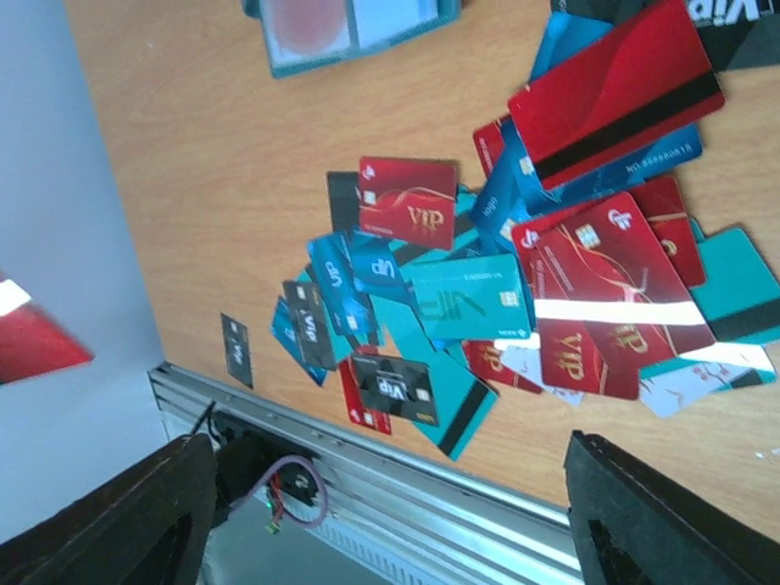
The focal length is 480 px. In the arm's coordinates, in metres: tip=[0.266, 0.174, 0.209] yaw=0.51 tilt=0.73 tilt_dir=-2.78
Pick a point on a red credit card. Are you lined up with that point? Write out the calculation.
Red credit card: at (407, 195)
Where the gripper would land if it went straight down: (655, 257)
Offset right in the picture ≈ -0.158 m
Offset up in the picture ≈ 0.011 m
Picture right, in the arm's axes = (cos(yaw), sin(yaw)) = (cos(0.51), sin(0.51)) = (0.873, 0.488)
Picture up, in the arm's axes = (-sin(yaw), cos(yaw)) = (-0.488, 0.873)
Move = offset right * picture right + offset up * picture up = -0.158 * (0.873, 0.488) + 0.011 * (-0.488, 0.873) = (-0.143, -0.068) m
Target = tip + move = (0.266, 0.174) + (-0.143, -0.068) = (0.123, 0.106) m
Distance to move = sqrt((-0.143)^2 + (-0.068)^2) = 0.158 m
Lined up (within 0.02 m)? 0.158 >= 0.02, so no
